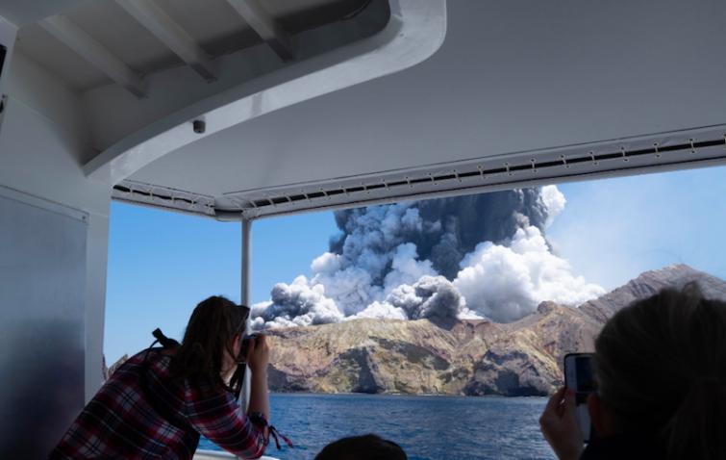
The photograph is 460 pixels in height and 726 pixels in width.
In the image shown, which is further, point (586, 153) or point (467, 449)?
point (467, 449)

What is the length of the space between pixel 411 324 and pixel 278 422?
7.08m

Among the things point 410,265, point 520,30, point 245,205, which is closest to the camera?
point 520,30

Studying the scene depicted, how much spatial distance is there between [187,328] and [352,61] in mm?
785

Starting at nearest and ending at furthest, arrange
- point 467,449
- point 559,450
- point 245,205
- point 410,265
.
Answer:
point 559,450 → point 245,205 → point 467,449 → point 410,265

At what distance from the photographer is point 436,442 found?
21359mm

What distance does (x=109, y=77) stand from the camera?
6.49 feet

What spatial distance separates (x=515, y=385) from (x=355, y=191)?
17.7 metres

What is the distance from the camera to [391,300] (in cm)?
2392

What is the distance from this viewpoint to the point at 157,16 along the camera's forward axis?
1.61 m

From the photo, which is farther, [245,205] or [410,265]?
[410,265]

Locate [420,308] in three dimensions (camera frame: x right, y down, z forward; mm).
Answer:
(2342, 3181, 23062)

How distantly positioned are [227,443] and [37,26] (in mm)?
1316

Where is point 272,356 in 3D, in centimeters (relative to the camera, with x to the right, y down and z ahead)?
(-329, 460, 2069)

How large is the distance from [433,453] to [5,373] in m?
21.7

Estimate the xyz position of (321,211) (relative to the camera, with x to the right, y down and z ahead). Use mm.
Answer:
(-242, -110, 3320)

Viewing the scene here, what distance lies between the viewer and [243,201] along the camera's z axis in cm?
339

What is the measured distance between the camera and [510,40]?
182 cm

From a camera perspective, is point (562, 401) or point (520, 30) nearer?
point (562, 401)

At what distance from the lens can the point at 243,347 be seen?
4.72 feet

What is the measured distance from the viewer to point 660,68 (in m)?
1.99

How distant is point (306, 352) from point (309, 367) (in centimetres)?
65

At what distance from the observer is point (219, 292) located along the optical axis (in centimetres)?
151
